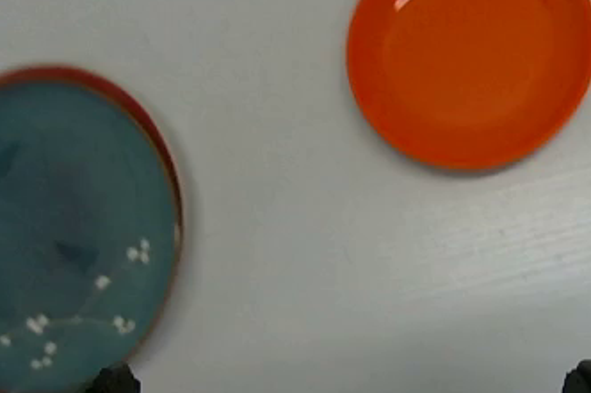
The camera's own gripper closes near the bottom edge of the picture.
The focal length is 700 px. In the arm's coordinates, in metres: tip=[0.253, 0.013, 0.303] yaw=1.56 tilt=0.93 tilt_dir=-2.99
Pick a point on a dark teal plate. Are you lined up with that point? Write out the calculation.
Dark teal plate: pixel (38, 233)
Where the gripper would land if it went straight down: (453, 336)
Error right in the picture ≈ -0.282 m
Error up in the picture ≈ 0.071 m
Picture right, in the arm's axes = (cos(yaw), sin(yaw)) = (cos(1.56), sin(1.56)) = (0.011, 1.000)
Picture up, in the arm's axes = (-sin(yaw), cos(yaw)) = (-1.000, 0.011)
Move = error right × picture right + error up × picture up = -0.282 × (0.011, 1.000) + 0.071 × (-1.000, 0.011) = (-0.074, -0.281) m
New position = tip + move = (0.253, 0.013) + (-0.074, -0.281) = (0.179, -0.268) m
Distance to move = √((-0.074)² + (-0.281)²) = 0.291 m
Lined up (within 0.02 m)? 0.291 ≥ 0.02, so no
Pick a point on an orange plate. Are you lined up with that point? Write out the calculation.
Orange plate: pixel (474, 34)
Where the gripper would land if it went straight down: (453, 336)
Error right in the picture ≈ 0.018 m
Error up in the picture ≈ 0.187 m
Picture right, in the arm's axes = (cos(yaw), sin(yaw)) = (cos(1.56), sin(1.56)) = (0.011, 1.000)
Picture up, in the arm's axes = (-sin(yaw), cos(yaw)) = (-1.000, 0.011)
Move = error right × picture right + error up × picture up = 0.018 × (0.011, 1.000) + 0.187 × (-1.000, 0.011) = (-0.187, 0.020) m
New position = tip + move = (0.253, 0.013) + (-0.187, 0.020) = (0.066, 0.033) m
Distance to move = √((-0.187)² + 0.020²) = 0.188 m
Lined up (within 0.02 m)? 0.188 ≥ 0.02, so no
